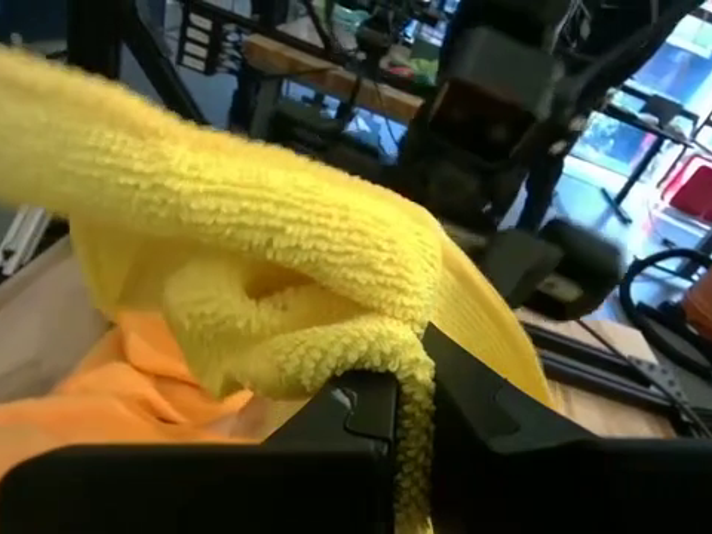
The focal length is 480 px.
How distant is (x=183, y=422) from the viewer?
0.361 m

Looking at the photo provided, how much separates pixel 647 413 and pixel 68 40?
72.5cm

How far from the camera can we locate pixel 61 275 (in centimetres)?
45.0

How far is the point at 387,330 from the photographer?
86 millimetres

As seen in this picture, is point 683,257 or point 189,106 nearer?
point 189,106

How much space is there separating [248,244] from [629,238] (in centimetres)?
395.5

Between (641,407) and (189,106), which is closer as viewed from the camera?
(189,106)

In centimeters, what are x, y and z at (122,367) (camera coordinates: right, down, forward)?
(-17.4, 7.5, 36.4)

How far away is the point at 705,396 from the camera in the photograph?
2.207 m

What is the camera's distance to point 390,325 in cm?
8.8

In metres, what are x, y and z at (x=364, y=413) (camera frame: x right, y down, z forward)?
(0.001, 0.019, 0.064)

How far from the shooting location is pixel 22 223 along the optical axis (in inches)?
17.51

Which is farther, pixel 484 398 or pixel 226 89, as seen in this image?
pixel 226 89

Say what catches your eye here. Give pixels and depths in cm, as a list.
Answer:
- yellow towel [335, 349]: 8.2 cm

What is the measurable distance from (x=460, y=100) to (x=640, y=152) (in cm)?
462.9

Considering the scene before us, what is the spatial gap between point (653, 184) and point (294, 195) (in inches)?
190.20

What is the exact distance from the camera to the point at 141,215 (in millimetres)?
96

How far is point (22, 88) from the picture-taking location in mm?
91
